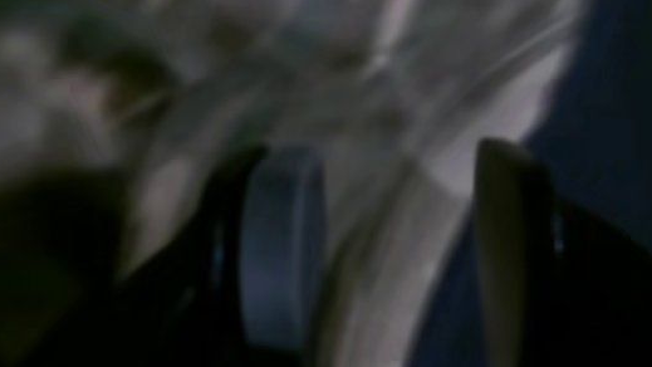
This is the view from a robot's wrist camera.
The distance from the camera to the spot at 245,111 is 5in.
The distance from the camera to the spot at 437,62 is 6in.
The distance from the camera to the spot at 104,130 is 5in.
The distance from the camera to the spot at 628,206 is 8in.
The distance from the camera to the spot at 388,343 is 6in.
